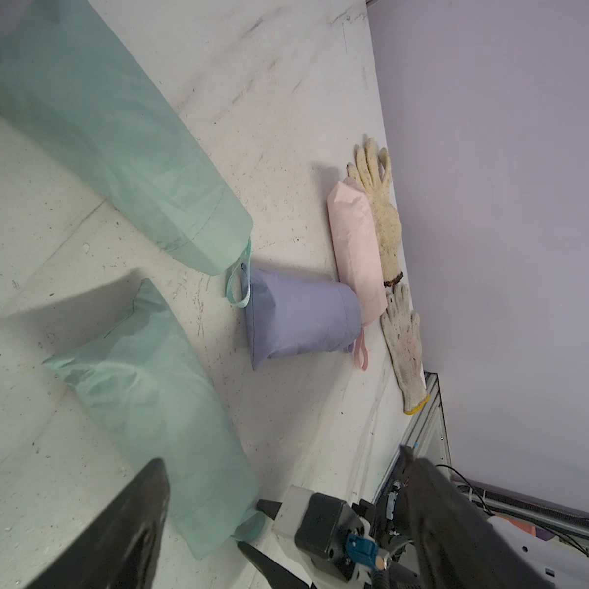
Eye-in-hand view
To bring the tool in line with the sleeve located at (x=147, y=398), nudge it left.
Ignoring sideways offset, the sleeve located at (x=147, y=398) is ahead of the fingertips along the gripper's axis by 8.7 centimetres.
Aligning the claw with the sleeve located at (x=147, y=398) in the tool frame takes 8.8 centimetres left and 5.5 centimetres down.
